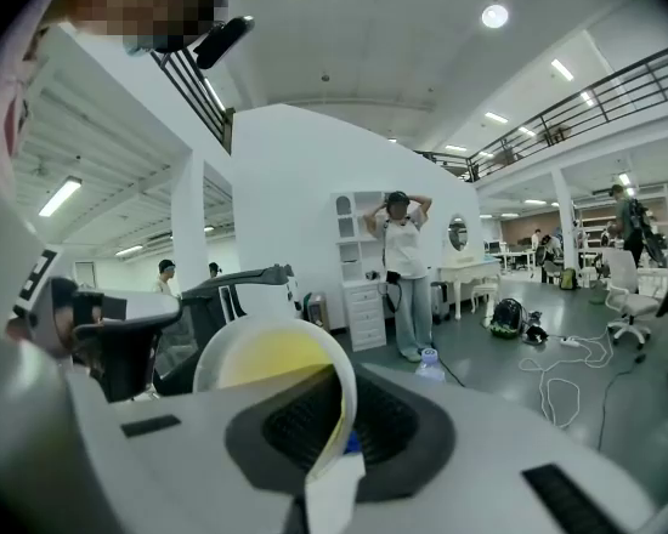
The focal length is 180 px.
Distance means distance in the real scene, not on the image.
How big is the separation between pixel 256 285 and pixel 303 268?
1.331 m

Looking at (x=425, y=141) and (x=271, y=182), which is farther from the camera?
(x=425, y=141)

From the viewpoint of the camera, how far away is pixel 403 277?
1.455 m

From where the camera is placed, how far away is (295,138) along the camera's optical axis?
2.319 meters

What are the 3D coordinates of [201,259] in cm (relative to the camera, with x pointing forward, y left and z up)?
(150.0, 122.9, 8.0)

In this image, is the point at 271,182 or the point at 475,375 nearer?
the point at 475,375

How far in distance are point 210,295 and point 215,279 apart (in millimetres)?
106

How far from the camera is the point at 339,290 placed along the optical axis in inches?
95.30

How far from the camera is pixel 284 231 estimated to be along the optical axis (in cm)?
234.3

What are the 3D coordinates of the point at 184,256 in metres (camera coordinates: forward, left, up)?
(1.394, 1.341, 0.100)

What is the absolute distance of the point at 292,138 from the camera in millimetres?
2316

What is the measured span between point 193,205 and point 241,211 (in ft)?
2.886

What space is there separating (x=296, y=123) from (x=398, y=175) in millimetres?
1705

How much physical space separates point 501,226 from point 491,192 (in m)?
2.187

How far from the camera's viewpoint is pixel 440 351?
1552mm

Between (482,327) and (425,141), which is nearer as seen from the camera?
(482,327)

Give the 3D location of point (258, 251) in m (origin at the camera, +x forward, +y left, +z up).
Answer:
(2.326, 1.000, 0.203)

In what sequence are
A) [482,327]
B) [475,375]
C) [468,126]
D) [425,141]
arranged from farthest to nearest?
[425,141]
[468,126]
[482,327]
[475,375]

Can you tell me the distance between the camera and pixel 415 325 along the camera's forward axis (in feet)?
5.165

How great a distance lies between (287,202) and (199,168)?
1115 mm

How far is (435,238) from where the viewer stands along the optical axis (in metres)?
2.504

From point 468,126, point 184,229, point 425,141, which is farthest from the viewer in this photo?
point 425,141

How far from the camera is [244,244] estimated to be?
2.312 metres
